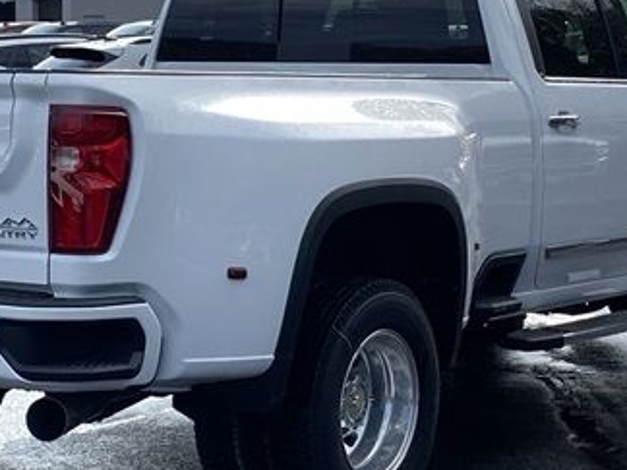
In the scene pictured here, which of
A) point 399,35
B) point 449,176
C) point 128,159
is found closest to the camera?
point 128,159

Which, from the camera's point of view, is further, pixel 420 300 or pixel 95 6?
pixel 95 6

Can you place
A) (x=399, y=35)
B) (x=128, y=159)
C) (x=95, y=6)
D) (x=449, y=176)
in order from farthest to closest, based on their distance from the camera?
(x=95, y=6) → (x=399, y=35) → (x=449, y=176) → (x=128, y=159)

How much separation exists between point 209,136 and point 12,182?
1.99ft

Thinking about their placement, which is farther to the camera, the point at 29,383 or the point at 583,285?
the point at 583,285

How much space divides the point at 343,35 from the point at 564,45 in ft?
3.11

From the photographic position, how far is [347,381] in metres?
5.61

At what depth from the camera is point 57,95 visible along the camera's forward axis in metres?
4.62

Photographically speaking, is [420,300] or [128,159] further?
[420,300]

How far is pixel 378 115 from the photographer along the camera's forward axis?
551 centimetres

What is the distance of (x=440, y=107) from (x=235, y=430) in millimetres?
1412

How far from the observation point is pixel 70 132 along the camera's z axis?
4.61 m

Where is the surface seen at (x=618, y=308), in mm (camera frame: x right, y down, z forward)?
(1444, 347, 7704)

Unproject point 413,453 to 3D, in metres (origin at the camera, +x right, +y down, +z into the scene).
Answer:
(0.36, 0.79, 5.86)

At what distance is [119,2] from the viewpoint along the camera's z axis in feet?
209

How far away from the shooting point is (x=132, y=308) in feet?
15.4

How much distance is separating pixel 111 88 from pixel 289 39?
2.54 metres

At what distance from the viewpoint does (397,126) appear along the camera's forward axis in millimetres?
5561

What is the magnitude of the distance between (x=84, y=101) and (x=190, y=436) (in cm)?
289

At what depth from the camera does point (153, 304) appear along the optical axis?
478cm

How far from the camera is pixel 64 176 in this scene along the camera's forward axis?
4.63 meters

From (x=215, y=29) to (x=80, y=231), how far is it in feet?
9.24

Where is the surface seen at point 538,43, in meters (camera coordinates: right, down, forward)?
(0.94, -0.80, 6.72)
